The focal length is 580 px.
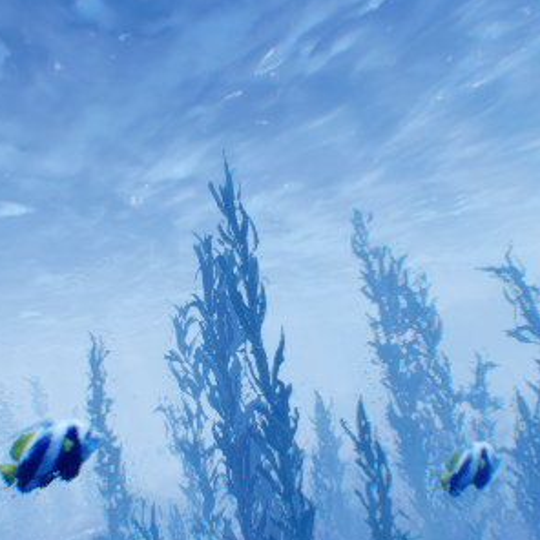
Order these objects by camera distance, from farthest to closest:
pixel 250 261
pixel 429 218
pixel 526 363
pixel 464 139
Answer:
pixel 526 363 > pixel 429 218 > pixel 464 139 > pixel 250 261

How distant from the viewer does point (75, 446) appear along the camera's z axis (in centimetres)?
352

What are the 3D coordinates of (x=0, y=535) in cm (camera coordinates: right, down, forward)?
(-1371, 1350, 2712)

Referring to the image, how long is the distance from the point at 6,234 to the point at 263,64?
39.0 ft

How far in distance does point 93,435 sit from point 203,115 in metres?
13.0

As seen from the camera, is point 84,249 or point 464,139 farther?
point 84,249

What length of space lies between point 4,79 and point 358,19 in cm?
742

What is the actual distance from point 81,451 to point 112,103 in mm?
11801

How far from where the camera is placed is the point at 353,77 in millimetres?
15498

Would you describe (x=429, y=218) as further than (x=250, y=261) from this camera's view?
Yes

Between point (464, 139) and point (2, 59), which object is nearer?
point (2, 59)

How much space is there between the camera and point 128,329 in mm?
48455

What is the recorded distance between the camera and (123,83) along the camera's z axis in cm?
1327

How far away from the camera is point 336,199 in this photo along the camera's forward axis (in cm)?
2523

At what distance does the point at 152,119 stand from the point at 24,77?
3.57 m

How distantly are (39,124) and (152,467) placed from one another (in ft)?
122

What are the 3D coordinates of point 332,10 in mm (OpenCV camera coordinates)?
(1176, -5088, 12631)

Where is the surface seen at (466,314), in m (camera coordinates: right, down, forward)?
(12.80, 3.23, 39.89)

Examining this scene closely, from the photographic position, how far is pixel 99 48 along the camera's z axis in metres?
11.9

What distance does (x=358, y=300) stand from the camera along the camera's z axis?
60547mm

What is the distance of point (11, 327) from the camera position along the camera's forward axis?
1468 inches

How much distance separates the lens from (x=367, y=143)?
19.9 meters

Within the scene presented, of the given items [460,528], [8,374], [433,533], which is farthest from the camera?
[8,374]
